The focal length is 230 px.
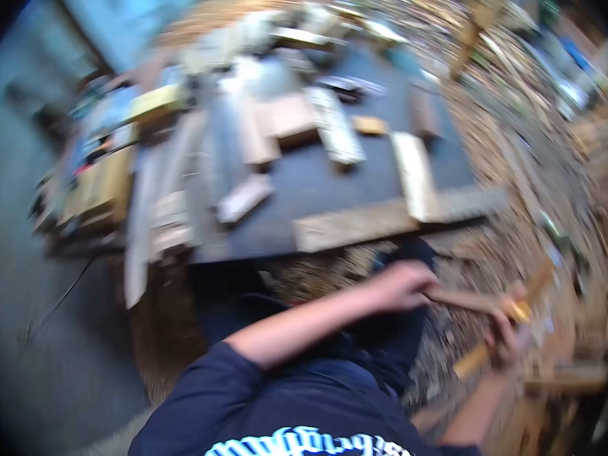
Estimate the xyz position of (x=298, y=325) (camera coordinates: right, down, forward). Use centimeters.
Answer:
(-0.8, 13.3, 30.0)

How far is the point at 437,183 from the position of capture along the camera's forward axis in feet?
1.091

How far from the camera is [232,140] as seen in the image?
1.269 feet

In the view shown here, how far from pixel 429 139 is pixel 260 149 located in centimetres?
30.3

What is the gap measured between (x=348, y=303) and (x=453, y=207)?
0.745 feet

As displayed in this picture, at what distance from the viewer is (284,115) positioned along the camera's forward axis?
0.385m

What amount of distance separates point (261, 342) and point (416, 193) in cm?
31.0

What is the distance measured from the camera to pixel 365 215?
33.8cm

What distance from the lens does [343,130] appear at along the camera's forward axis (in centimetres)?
37.2

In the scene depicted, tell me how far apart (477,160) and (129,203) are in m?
1.627

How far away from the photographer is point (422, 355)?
0.932 meters

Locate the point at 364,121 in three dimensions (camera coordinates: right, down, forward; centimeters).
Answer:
(10.5, -18.7, 37.1)

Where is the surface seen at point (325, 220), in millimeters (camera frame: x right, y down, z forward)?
(32, -12, 344)

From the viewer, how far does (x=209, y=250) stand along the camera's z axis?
0.364 m

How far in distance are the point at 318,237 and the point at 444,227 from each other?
96.6 cm

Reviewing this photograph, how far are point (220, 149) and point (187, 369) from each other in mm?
365

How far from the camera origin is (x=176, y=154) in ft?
1.354

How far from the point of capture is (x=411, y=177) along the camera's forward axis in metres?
0.337
